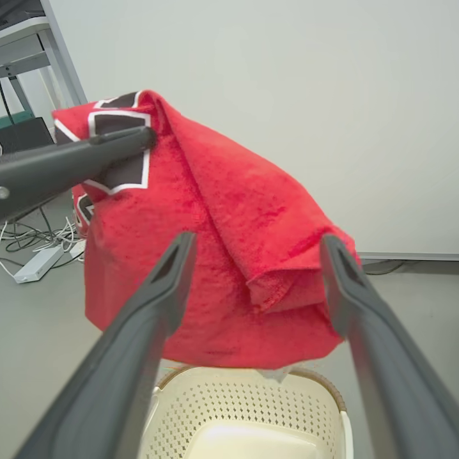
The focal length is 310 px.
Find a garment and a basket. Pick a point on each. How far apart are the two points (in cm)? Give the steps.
Garment: at (201, 188), depth ≈ 13.6 cm
Basket: at (227, 413), depth ≈ 54.8 cm
Gap across the image ≈ 35.1 cm
Depth gap = 54.8 - 13.6 = 41.2 cm
Total distance = √(gap across the image² + depth gap²) = √(35.1² + 41.2²) = 54.1 cm
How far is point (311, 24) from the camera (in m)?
0.573
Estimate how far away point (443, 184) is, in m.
0.661
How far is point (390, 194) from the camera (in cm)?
70.6
